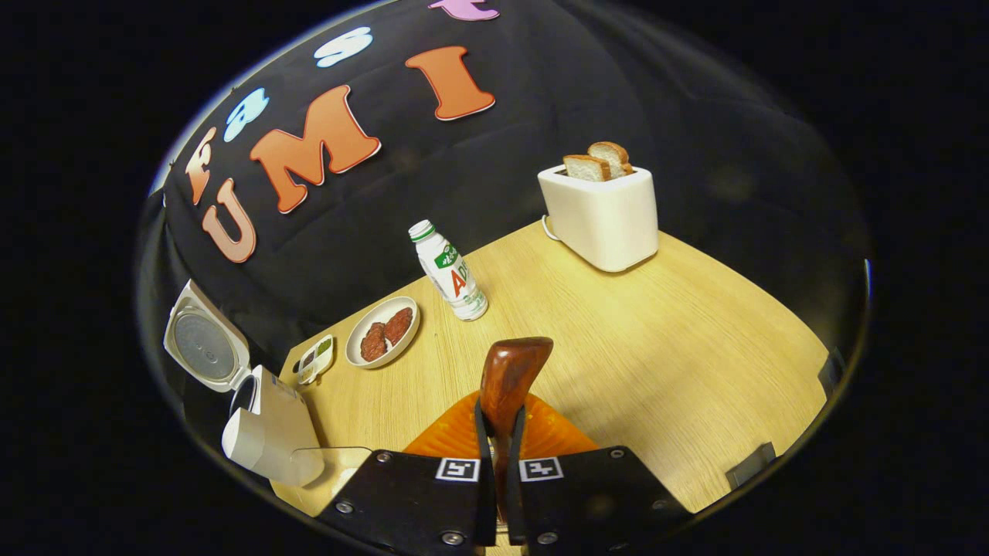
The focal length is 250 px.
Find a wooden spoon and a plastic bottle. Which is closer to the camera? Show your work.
Wooden spoon: pixel (510, 371), depth ~ 10.5 cm
Plastic bottle: pixel (452, 270), depth ~ 35.6 cm
Depths: 10.5 < 35.6
Closer to the camera: wooden spoon
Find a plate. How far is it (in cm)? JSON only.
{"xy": [367, 327], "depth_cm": 52.6}
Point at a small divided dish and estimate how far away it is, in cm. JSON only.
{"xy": [315, 360], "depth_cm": 50.4}
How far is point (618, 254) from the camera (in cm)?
32.1
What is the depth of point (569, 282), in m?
0.393
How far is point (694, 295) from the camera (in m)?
0.257
